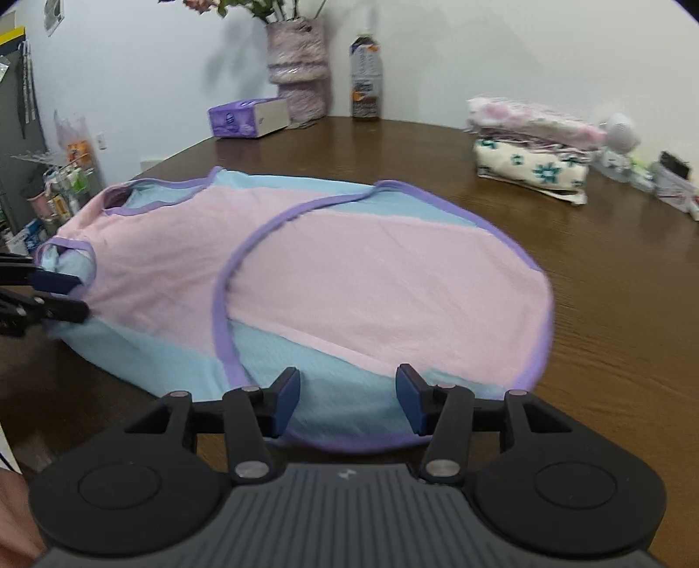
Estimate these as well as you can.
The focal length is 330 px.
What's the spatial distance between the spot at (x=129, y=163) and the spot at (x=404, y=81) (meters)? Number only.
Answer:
1.275
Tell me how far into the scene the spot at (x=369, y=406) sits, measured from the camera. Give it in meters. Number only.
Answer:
0.155
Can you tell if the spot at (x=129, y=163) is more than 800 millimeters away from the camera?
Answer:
Yes
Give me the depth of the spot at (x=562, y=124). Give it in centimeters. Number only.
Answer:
28.4
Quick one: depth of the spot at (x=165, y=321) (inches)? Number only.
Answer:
7.9
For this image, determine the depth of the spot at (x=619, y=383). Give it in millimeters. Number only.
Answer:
150
